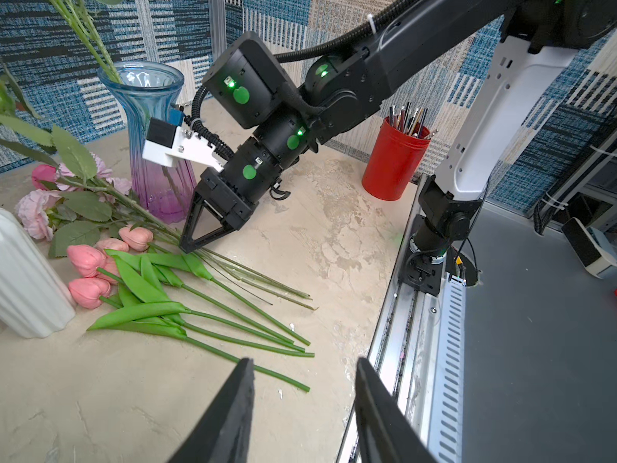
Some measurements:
- Which lies at the greater depth: the surface at <30, 349> or the surface at <232, 101>? Use a full sentence.
- Between the surface at <232, 101> and the surface at <30, 349>, the one that lies farther from the camera is the surface at <30, 349>.
- Which lies at the greater depth: the surface at <193, 53> or the surface at <113, 32>? Use a full sentence.
- Between the surface at <113, 32> and the surface at <193, 53>, the one that lies farther from the camera is the surface at <193, 53>.
- Which lies at the greater depth: the surface at <111, 110> or the surface at <268, 413>? Use a full sentence.
- Between the surface at <268, 413> and the surface at <111, 110>, the one that lies farther from the camera is the surface at <111, 110>.
- I'm checking: the surface at <202, 346> further than 100 mm from the camera? Reply YES or NO.
- YES.
- How far does the surface at <113, 32> sit from the surface at <202, 346>? Use a full sentence.
- The surface at <113, 32> lies at a distance from the surface at <202, 346> of about 691 mm.
